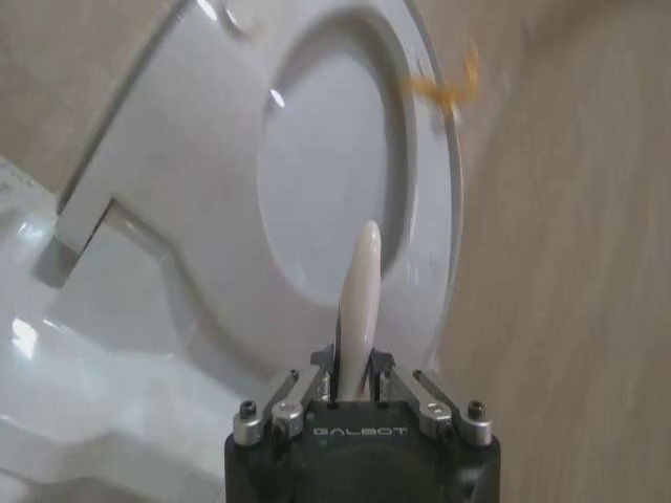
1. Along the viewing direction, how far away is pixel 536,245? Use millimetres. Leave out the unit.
739
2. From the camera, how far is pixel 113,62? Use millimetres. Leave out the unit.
563
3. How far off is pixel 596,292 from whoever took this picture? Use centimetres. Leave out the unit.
61.1
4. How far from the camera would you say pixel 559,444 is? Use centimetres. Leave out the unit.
54.8
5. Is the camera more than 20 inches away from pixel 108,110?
no
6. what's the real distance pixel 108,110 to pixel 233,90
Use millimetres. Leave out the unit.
103
